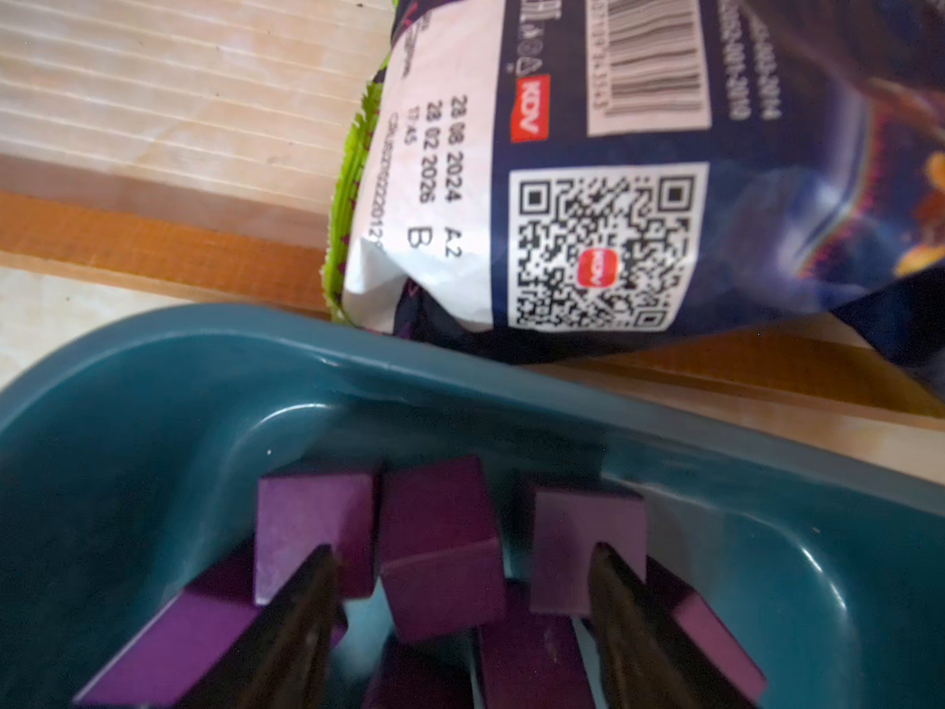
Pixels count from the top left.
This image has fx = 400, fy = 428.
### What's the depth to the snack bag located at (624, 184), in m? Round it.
About 0.07 metres.

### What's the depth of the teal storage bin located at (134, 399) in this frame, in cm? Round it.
About 8 centimetres.

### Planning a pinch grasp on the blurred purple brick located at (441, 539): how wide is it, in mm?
About 28 millimetres.

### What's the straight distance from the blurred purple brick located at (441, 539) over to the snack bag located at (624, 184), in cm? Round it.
About 8 centimetres.

